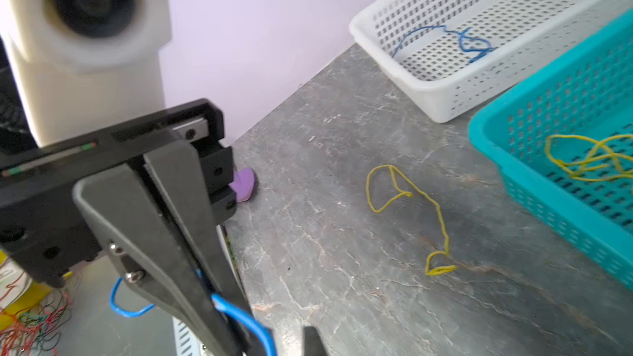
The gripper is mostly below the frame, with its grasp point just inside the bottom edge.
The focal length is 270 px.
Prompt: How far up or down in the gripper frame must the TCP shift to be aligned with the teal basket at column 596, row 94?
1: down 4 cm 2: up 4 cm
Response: 2

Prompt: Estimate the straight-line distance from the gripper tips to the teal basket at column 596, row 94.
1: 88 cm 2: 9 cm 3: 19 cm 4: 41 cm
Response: 4

